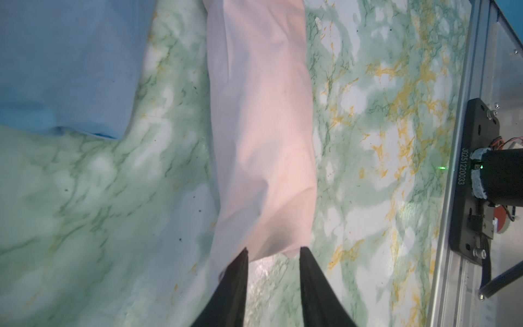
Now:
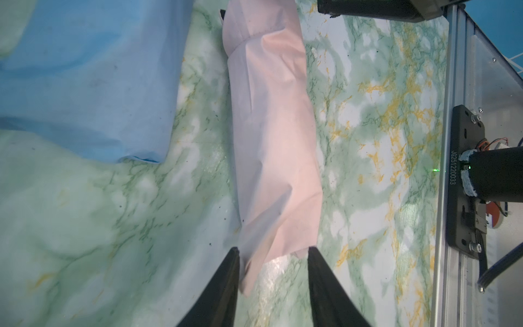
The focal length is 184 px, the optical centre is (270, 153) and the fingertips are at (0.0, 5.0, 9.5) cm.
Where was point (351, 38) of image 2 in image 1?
[362, 11]
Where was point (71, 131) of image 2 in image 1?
out of view
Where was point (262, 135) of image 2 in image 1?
[240, 111]
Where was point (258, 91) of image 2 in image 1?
[237, 53]
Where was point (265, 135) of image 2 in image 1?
[243, 110]
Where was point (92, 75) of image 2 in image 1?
out of view
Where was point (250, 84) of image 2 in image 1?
[228, 45]
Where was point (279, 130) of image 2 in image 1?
[264, 105]
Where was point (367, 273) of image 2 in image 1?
[361, 276]
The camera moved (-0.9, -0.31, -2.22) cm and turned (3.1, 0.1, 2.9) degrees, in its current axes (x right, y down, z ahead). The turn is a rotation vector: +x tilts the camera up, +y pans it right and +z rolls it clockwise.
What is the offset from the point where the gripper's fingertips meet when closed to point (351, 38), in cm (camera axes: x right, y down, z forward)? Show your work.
Match in image 1: (362, 11)
Lens distortion: small
With the camera's turn undone = (362, 11) rotated by (-3.1, -0.1, -2.9) degrees = (351, 22)
Parallax in y = 22 - 38 = -16 px
Pixels from centre = 22 - 153 = -131 px
Depth = (focal length · move down - pixels from centre · move ahead) / parallax = (184 · (-0.31) - (-131) · (-2.22)) / (-16) = (-57.04 - 290.82) / (-16) = -347.86 / (-16) = 21.7 cm
Right of the camera ≈ 9.6 cm
Down from the camera ≈ -12.7 cm
From the fingertips = (right, down, depth) - fingertips = (9.6, -12.7, 21.7) - (0.0, 5.0, 9.5) = (9.6, -17.7, 12.2) cm
Between the fingers? no
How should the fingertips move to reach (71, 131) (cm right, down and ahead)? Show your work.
Match in image 1: out of view, so can't triangulate
Depth ≈ 8.1 cm
Right of the camera = (x - centre x) · depth / focal length = (71 - 270) · 8.1 / 184 = -8.8 cm
Down from the camera = (y - centre y) · depth / focal length = (131 - 153) · 8.1 / 184 = -1.0 cm
From the fingertips = (right, down, depth) - fingertips = (-8.8, -1.0, 8.1) - (0.0, 5.0, 9.5) = (-8.8, -6.0, -1.4) cm
Between the fingers? no
